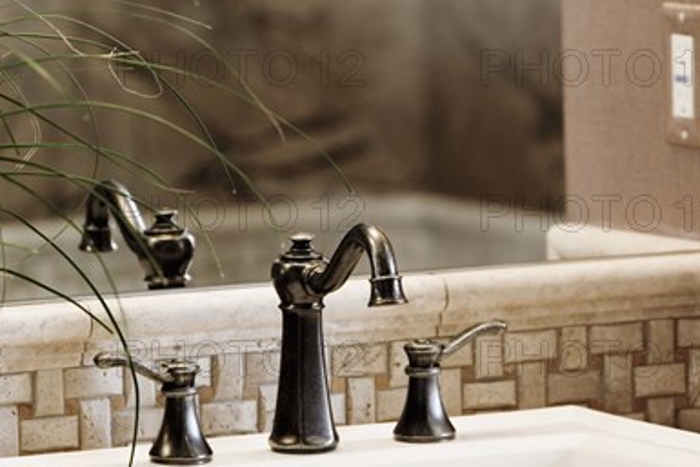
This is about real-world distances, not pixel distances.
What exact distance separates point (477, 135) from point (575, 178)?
0.18m

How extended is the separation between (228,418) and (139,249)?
0.24 meters

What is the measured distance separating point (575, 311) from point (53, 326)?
66cm

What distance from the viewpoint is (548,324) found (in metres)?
3.60

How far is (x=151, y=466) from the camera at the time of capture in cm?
316

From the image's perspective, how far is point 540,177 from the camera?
11.9 ft

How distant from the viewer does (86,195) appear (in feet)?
10.8

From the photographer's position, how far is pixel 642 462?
3.24 metres

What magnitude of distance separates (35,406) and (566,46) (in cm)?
79

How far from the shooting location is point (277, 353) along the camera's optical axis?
11.2 feet

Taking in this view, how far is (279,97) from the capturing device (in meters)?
3.43

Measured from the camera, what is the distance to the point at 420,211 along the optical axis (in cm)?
350

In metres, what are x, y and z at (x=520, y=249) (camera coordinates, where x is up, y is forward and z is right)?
(-0.02, 3.61, 0.19)

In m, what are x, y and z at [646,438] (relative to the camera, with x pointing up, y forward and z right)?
(-0.21, 3.32, 0.31)

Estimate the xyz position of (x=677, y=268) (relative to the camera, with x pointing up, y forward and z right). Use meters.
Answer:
(-0.04, 3.68, 0.38)

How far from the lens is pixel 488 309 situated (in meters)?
3.54

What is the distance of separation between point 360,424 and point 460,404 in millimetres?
139

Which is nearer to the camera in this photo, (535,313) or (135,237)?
(135,237)

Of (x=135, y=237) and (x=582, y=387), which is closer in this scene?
(x=135, y=237)

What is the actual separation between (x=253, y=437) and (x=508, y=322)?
367 millimetres
